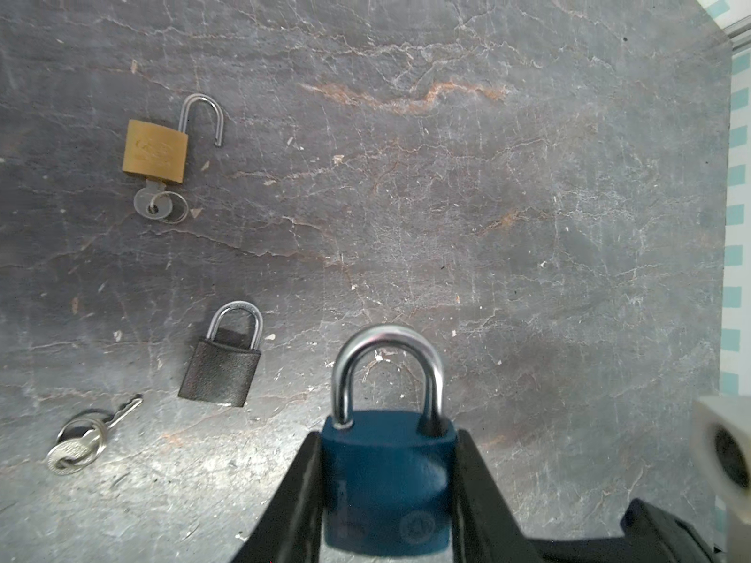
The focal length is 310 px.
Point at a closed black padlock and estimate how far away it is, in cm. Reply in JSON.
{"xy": [220, 371], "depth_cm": 16.3}
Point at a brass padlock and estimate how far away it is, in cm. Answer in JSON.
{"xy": [155, 151], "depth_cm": 15.5}
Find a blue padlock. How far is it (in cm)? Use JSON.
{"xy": [386, 477], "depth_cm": 8.0}
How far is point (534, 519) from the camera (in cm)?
27.2
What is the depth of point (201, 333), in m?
0.170
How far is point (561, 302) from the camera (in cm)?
29.6
